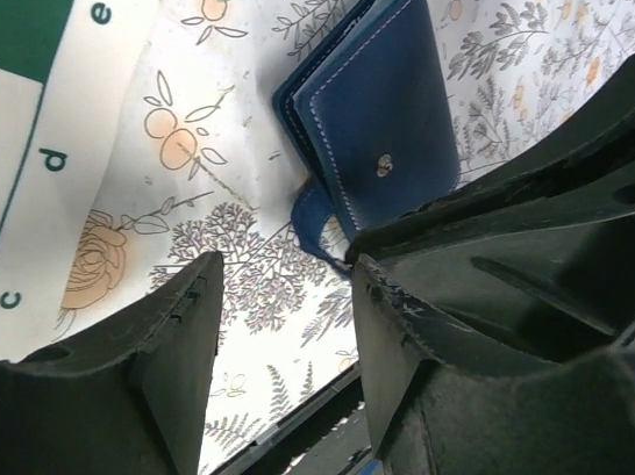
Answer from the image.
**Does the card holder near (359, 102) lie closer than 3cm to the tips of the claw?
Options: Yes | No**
No

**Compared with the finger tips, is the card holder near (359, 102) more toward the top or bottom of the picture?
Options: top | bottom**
top

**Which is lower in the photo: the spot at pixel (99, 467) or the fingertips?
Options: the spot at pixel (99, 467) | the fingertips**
the spot at pixel (99, 467)

